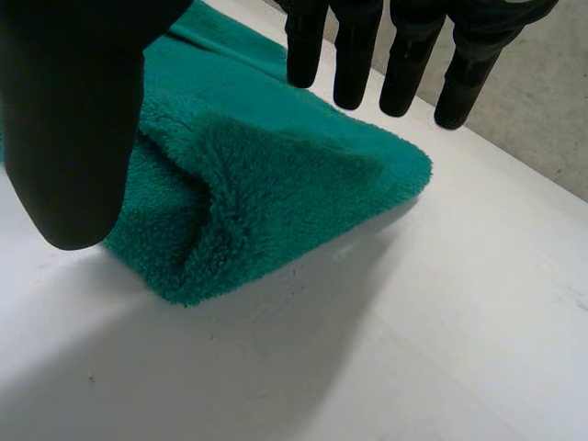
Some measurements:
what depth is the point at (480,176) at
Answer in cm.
38.9 centimetres
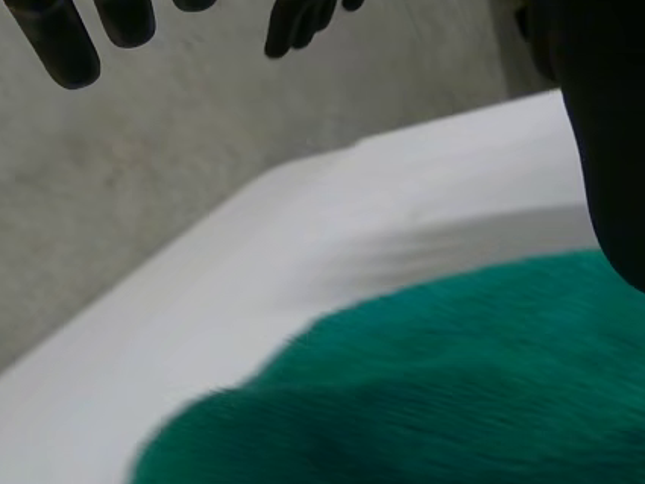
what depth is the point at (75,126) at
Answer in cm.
66.9 centimetres
